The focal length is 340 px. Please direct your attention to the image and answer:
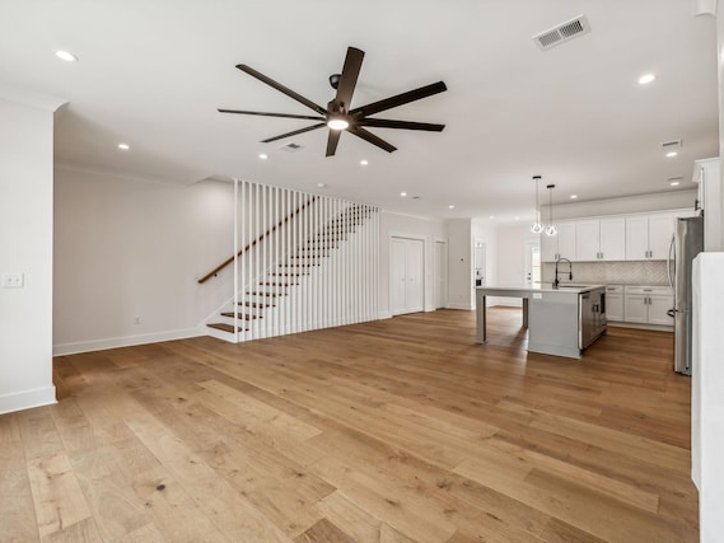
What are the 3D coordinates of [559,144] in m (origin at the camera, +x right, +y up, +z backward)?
(2.41, 1.55, -4.11)

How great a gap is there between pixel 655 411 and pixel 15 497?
4.28 meters

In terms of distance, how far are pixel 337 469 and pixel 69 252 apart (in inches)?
204

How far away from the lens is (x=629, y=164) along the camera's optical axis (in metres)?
4.87

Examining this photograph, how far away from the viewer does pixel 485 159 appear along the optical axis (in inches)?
184

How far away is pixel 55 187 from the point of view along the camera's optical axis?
15.7 ft

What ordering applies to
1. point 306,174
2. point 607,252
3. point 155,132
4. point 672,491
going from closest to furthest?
point 672,491 < point 155,132 < point 306,174 < point 607,252

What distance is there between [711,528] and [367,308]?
23.4 feet

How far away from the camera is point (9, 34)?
7.58 feet

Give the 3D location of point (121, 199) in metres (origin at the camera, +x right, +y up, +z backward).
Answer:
(-3.74, 1.13, -5.37)

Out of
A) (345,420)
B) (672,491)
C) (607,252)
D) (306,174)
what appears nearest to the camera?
(672,491)

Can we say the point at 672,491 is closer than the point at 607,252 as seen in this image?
Yes

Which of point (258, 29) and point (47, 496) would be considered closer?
point (47, 496)

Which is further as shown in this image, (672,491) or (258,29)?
(258,29)

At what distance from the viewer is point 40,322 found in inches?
122

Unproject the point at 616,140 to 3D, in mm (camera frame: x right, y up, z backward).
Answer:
(3009, 1547, -3971)

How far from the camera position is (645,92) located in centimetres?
290

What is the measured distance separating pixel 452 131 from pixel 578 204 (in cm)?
543

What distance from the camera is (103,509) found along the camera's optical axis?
1.69 meters

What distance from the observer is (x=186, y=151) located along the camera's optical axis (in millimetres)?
4459

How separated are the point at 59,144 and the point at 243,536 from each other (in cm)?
492

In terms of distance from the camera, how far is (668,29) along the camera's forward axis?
7.07ft

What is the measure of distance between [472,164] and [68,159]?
220 inches
